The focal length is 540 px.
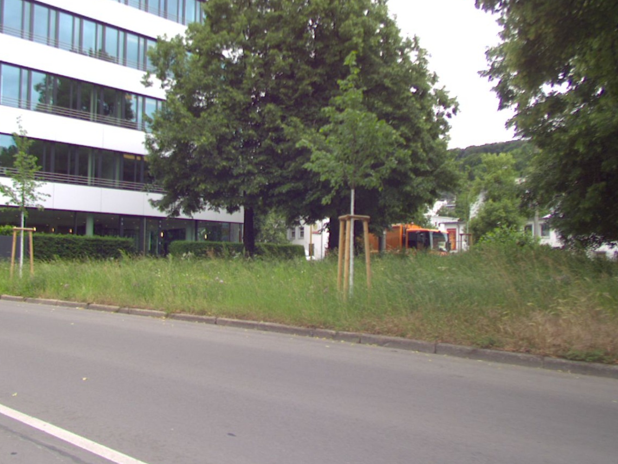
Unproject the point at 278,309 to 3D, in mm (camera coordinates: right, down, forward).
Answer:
(-547, 1295, 9352)

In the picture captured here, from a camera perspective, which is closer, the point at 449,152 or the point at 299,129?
the point at 299,129

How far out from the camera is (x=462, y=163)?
23954mm

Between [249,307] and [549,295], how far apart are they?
4722mm

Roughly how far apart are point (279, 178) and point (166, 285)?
920 centimetres

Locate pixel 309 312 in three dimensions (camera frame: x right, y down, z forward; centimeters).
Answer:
(-2, 128, 891)

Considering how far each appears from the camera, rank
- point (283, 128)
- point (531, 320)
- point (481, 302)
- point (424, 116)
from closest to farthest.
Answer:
1. point (531, 320)
2. point (481, 302)
3. point (283, 128)
4. point (424, 116)

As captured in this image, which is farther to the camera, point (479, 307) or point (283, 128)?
point (283, 128)

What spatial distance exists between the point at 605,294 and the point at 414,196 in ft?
42.3

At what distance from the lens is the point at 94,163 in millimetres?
34914

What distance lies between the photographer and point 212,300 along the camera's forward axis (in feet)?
34.0

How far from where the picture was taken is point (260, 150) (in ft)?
68.5

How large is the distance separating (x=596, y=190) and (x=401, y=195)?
748 centimetres

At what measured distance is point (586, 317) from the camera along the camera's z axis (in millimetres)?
7319

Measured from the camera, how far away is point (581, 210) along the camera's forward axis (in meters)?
16.1

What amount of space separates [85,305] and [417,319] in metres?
7.73

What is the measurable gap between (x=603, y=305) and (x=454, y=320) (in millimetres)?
1838

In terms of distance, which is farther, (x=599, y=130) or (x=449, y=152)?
(x=449, y=152)

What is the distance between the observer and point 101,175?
2947 cm

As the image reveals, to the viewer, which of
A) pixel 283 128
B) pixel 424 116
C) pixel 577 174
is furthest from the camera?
pixel 424 116

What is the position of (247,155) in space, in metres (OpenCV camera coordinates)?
(-2.44, -2.88, 20.82)

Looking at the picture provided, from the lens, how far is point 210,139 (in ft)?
65.2

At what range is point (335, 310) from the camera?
8930 mm
